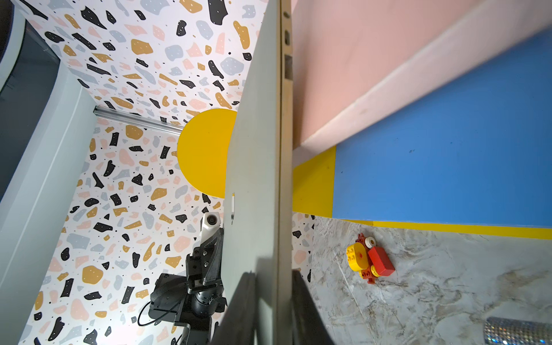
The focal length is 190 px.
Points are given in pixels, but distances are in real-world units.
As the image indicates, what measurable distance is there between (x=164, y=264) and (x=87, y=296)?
243 mm

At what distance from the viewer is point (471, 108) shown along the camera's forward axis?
0.247 metres

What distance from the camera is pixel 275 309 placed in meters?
0.071

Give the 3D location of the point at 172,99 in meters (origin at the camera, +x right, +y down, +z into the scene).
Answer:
(-0.335, -0.222, 0.647)

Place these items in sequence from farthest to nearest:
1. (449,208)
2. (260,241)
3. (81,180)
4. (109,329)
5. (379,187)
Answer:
(81,180), (109,329), (379,187), (449,208), (260,241)

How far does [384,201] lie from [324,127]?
0.344 meters

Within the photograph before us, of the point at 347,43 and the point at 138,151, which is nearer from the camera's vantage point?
the point at 347,43

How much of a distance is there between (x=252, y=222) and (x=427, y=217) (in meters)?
0.289

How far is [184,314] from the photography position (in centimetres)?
35.8

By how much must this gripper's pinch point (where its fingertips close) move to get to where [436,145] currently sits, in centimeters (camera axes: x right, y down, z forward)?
(24.0, -8.6, 18.6)

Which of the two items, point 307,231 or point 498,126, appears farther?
point 307,231

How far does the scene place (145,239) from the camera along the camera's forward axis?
735 millimetres

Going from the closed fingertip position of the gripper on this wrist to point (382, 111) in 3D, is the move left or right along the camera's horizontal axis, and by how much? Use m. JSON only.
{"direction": "right", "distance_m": 0.032}

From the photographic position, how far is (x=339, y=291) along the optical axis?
2.066 ft

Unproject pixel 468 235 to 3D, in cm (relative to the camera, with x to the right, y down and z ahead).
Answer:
(34.8, 10.6, 34.2)

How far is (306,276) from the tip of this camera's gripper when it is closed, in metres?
0.865

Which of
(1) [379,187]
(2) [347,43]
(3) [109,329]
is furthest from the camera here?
(3) [109,329]

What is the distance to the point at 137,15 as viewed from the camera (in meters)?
0.398

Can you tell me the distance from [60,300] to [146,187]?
0.416 m

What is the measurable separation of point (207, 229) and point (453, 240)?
18.37 inches

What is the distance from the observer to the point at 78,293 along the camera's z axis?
2.148 ft

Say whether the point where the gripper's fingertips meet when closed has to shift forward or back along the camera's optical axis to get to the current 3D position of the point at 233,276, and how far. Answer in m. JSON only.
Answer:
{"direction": "forward", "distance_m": 0.073}

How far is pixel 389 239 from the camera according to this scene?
48.9 cm

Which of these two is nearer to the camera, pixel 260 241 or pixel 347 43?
pixel 347 43

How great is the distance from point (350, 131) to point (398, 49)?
0.028 metres

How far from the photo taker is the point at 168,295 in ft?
1.151

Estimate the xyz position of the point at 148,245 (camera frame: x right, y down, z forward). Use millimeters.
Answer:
(-470, 265, 734)
